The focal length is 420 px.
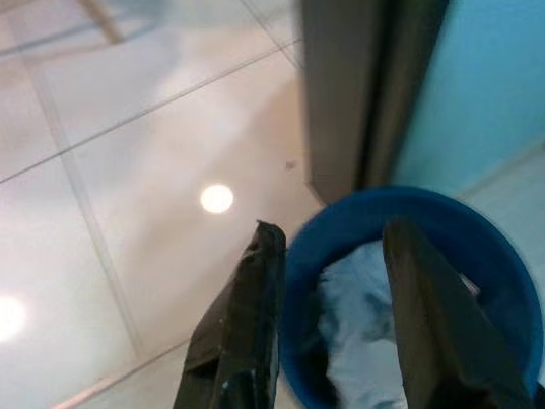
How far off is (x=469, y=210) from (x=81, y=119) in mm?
824

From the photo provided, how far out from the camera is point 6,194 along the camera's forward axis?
0.87m

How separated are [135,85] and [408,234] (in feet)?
3.20

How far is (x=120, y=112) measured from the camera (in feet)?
3.06

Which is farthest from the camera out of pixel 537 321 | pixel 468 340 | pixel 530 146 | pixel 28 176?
pixel 28 176

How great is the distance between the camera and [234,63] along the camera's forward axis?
955 mm

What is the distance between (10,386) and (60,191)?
1.185 ft

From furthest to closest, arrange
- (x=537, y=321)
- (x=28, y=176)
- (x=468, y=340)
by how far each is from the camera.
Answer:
1. (x=28, y=176)
2. (x=537, y=321)
3. (x=468, y=340)

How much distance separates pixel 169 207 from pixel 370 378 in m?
0.50

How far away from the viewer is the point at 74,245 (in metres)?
0.81

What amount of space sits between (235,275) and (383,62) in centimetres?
32.5

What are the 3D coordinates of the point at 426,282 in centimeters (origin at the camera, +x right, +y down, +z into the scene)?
(2.9, 1.5, 7.7)

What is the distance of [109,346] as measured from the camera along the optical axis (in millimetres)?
719

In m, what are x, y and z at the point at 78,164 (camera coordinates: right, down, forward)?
(-0.404, -0.083, 0.885)

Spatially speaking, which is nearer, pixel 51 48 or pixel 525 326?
pixel 525 326

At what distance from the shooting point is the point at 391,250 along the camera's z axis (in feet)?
0.31

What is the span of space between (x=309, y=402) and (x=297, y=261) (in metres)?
0.16

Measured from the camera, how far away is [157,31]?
40.40 inches

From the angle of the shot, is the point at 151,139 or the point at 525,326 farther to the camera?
the point at 151,139

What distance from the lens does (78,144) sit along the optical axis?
0.91 metres

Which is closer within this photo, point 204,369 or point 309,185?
point 204,369

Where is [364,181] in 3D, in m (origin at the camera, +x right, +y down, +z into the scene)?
(0.122, -0.031, 0.541)

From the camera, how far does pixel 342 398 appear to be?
0.47 meters
